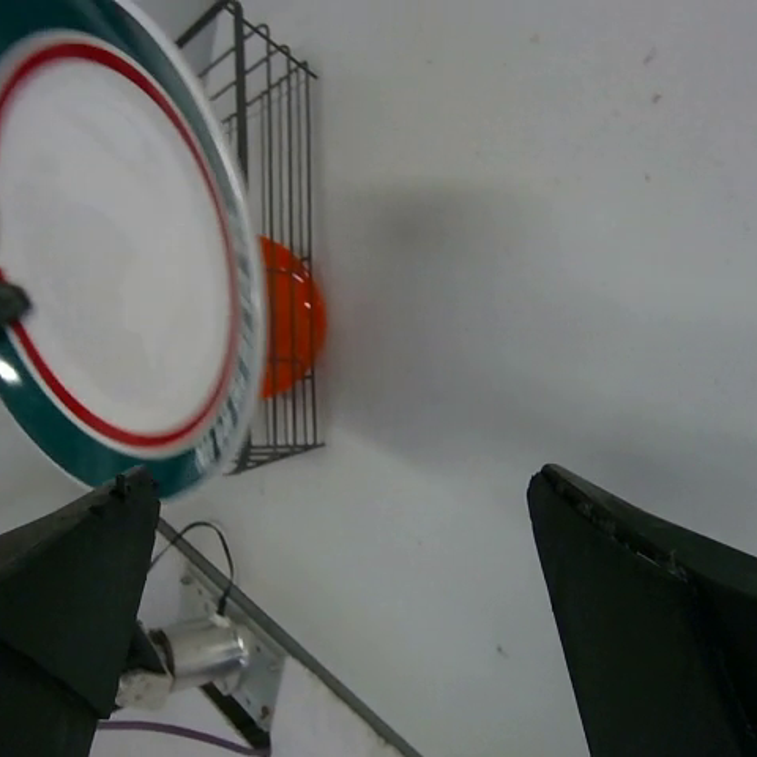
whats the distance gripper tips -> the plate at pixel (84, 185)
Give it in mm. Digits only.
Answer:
162
